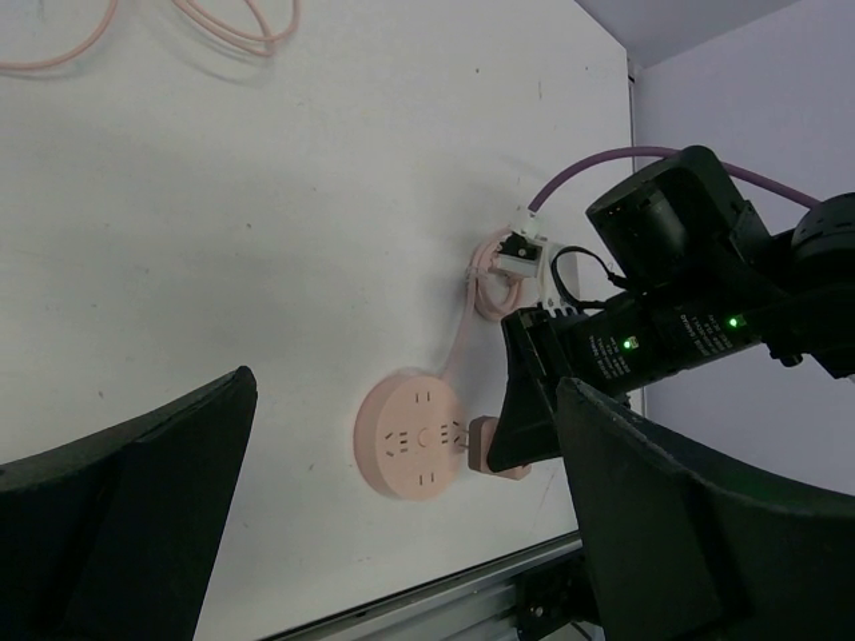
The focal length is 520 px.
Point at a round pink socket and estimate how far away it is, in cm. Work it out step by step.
Location: (408, 434)
Endpoints: (409, 374), (409, 498)
Size in the image = 498 - 374 = 124 px
Actual size: about 9.7 cm
Depth = focal length * actual size / size in the image = 520 * 9.7 / 124 = 40.7 cm
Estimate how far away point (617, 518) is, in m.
0.102
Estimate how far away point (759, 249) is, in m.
0.279
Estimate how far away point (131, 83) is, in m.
0.318
